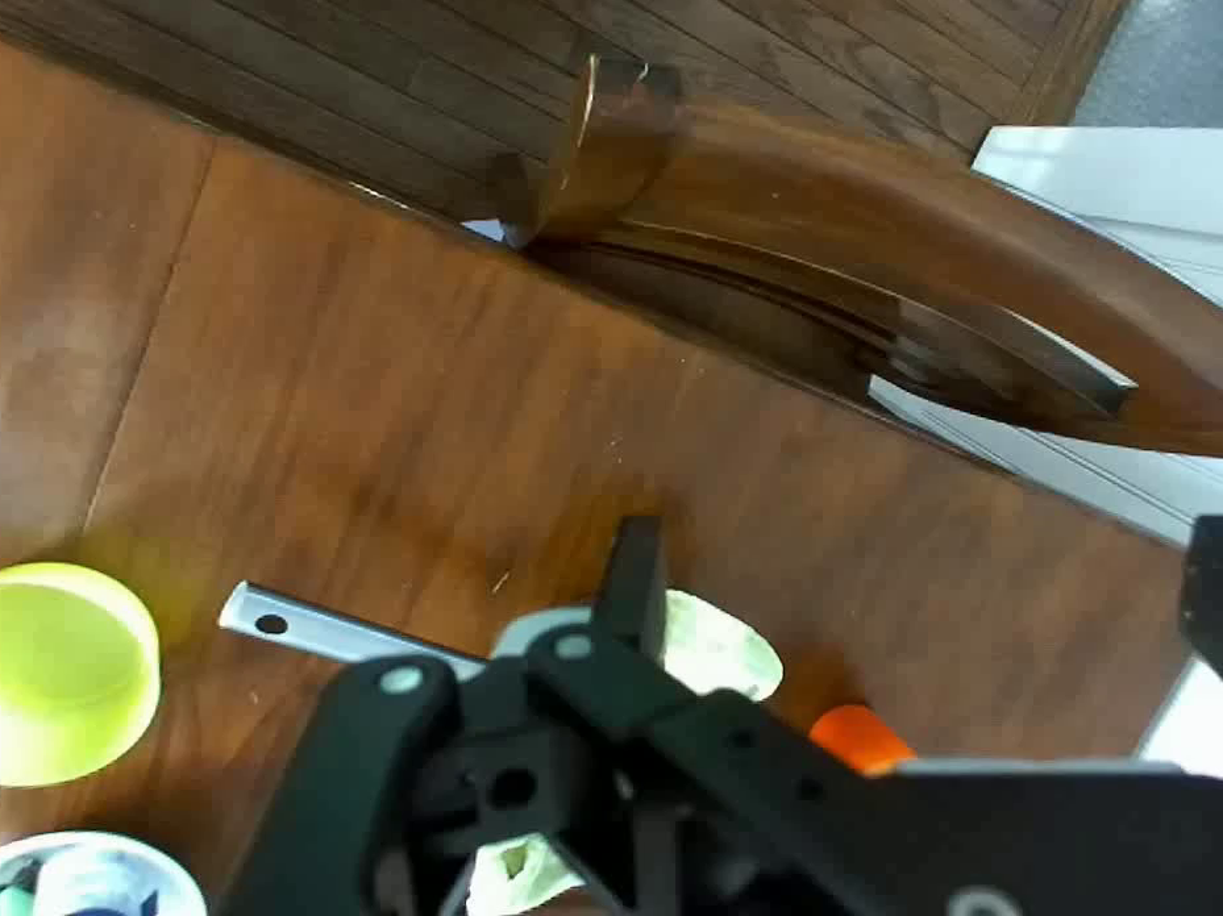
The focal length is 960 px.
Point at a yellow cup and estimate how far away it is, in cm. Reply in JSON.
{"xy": [28, 650], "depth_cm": 53.0}
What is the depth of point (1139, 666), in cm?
78.4
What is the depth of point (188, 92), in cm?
110.4
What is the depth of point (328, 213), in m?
0.503
